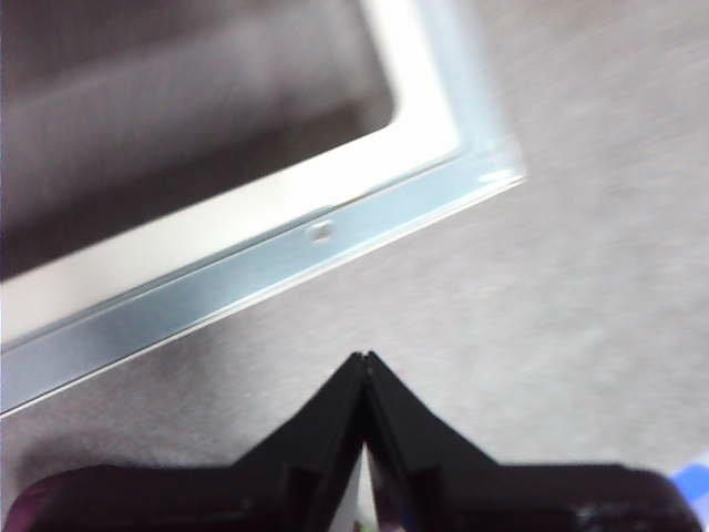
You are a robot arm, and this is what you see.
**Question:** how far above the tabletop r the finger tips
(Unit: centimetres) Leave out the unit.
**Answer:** 12.5

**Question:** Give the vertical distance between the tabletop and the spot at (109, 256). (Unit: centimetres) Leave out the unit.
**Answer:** 4.0

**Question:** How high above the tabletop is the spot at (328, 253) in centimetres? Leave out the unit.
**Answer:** 4.6

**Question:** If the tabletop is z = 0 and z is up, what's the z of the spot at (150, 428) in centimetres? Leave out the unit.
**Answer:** 0.0

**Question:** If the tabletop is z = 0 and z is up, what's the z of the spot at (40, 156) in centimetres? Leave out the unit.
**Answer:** 0.0

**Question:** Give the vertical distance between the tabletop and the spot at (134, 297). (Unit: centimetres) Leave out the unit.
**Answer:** 4.3

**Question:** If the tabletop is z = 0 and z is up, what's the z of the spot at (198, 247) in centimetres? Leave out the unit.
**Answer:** 4.1

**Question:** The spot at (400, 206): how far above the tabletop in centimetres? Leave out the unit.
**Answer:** 4.6

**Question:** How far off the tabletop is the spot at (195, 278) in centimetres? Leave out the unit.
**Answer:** 4.3

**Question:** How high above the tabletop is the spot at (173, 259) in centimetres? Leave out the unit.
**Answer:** 4.1

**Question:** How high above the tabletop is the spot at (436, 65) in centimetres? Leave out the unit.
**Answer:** 4.5

